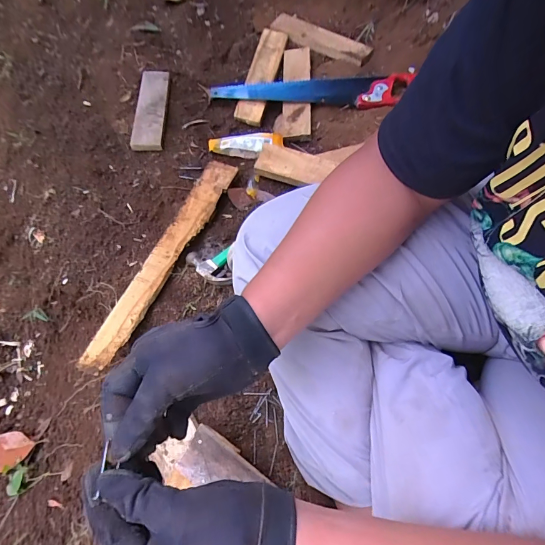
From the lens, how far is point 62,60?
924 millimetres

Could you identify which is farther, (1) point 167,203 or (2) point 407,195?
(1) point 167,203

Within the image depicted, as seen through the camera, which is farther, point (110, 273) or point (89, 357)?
point (110, 273)

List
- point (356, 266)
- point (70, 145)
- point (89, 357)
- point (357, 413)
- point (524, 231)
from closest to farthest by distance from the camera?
1. point (524, 231)
2. point (356, 266)
3. point (357, 413)
4. point (89, 357)
5. point (70, 145)

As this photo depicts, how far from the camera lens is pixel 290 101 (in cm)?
76.9

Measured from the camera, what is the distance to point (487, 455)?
0.34 meters

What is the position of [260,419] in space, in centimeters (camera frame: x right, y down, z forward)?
(-1.9, 22.2, 52.4)

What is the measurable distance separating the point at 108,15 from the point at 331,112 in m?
0.78

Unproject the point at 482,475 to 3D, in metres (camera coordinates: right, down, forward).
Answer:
(0.194, 0.188, 0.326)

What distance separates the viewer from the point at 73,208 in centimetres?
70.0

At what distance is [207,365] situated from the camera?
0.28m

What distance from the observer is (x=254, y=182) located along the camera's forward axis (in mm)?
711

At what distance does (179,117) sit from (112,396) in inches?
26.67

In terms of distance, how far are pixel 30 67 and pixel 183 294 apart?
0.83 metres

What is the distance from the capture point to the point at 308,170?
669 mm

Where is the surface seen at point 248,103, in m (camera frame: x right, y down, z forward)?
(-0.054, -0.377, 0.779)

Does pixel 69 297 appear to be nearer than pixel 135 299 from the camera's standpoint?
No

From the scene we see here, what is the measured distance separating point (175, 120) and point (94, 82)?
0.881 ft

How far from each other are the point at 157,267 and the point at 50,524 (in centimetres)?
46.3

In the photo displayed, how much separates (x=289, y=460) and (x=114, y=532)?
302mm

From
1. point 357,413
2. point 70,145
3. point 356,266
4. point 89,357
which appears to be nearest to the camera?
point 356,266

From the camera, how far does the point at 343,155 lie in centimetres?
68.7

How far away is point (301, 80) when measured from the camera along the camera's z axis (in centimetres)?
77.9
